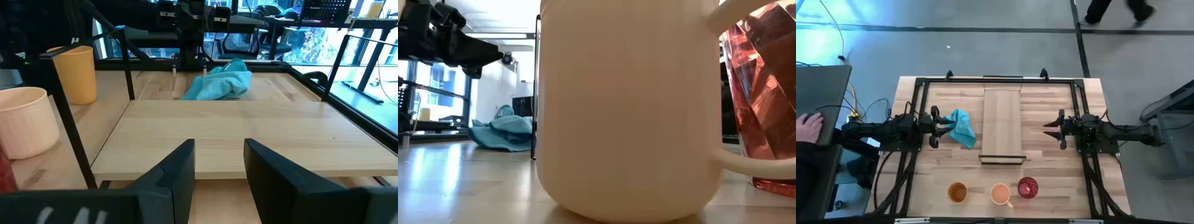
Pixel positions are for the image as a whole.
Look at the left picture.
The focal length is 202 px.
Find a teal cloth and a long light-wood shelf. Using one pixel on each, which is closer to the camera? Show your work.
Teal cloth: pixel (221, 84), depth ~ 48.1 cm
Long light-wood shelf: pixel (236, 134), depth ~ 30.7 cm
Depths: 30.7 < 48.1
Closer to the camera: long light-wood shelf
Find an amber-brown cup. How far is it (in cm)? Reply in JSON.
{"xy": [78, 74], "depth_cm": 43.0}
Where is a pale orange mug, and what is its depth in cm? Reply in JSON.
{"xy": [25, 121], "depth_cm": 28.4}
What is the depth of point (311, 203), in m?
0.050
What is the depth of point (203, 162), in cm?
24.9
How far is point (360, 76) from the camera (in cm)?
332.6
